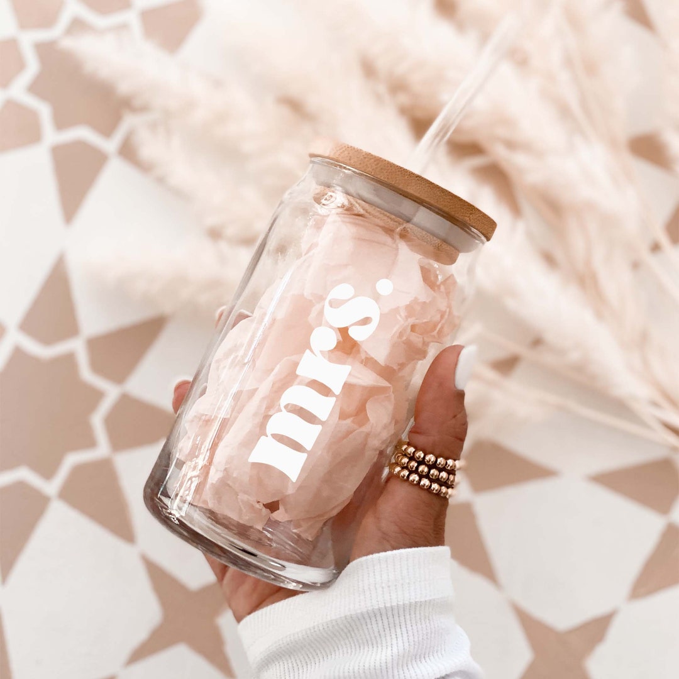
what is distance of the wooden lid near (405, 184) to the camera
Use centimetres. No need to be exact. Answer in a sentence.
In camera coordinates, the wooden lid near (405, 184) has a depth of 28 centimetres.
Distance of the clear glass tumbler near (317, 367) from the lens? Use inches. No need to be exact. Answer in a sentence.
The clear glass tumbler near (317, 367) appears at a camera distance of 11 inches.
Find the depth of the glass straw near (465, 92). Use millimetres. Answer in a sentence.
Along the camera's viewing axis, the glass straw near (465, 92) is 311 millimetres out.
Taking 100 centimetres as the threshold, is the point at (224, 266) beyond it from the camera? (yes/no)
No.
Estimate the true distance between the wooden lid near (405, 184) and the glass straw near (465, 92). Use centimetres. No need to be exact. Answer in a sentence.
A string stretched from the wooden lid near (405, 184) to the glass straw near (465, 92) would measure 5 centimetres.
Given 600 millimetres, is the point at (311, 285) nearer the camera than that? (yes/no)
Yes.
